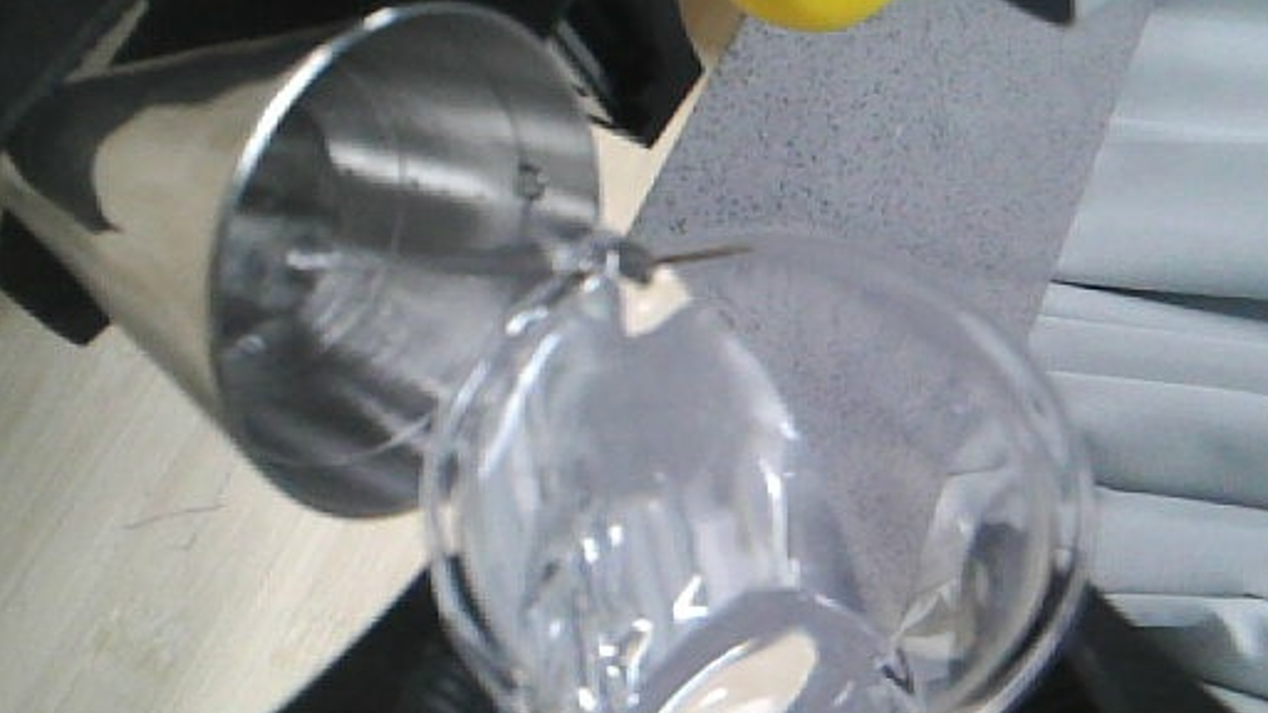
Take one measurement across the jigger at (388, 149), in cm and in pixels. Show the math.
Actual size: about 4.3 cm
Edges: (163, 367), (518, 25)
Size in pixels = sqrt((518 - 163)^2 + (367 - 25)^2) = 493 px
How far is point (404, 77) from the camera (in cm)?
11.7
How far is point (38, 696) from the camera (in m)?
0.217
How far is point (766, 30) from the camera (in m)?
0.396
